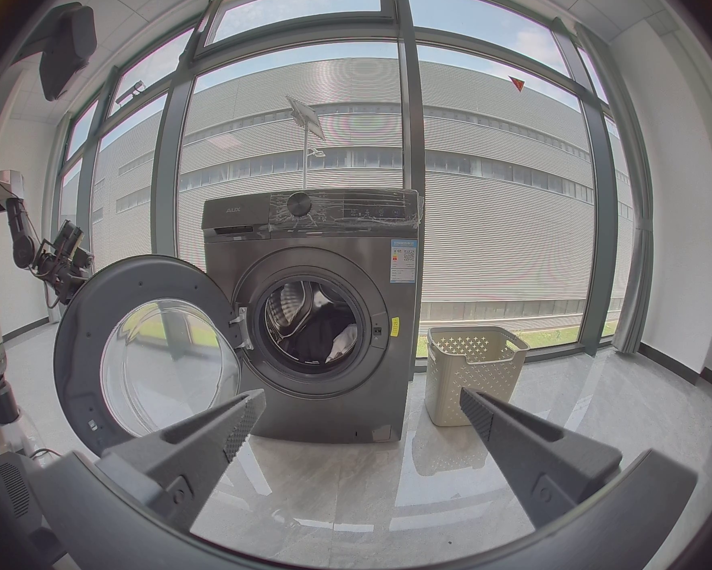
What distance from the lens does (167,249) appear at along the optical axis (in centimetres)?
106.2

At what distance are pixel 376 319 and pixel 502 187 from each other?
1.077 meters

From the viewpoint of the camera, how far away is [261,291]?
548 mm

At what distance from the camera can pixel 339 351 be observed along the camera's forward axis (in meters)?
0.646

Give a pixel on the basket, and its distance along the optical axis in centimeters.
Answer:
(473, 374), 64.5 centimeters

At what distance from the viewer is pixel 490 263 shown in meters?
1.044

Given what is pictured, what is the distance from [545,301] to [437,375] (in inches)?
40.61

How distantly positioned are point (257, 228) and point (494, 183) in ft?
3.931

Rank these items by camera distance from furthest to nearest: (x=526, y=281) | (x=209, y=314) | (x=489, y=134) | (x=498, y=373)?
(x=526, y=281), (x=489, y=134), (x=498, y=373), (x=209, y=314)

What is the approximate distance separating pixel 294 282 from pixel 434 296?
0.795 meters

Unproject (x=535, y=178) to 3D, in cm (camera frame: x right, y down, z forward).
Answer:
(108.1, -64.8, 94.0)

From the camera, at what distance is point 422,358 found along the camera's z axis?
1.125 m

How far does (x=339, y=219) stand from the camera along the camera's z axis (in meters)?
0.496

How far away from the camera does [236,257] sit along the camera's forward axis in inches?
20.66

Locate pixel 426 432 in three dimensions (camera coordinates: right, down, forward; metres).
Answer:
(0.275, 0.582, 0.700)

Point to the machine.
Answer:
[314,299]

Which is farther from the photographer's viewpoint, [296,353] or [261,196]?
[296,353]

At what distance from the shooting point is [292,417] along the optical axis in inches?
24.58

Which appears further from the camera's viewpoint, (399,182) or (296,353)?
(399,182)
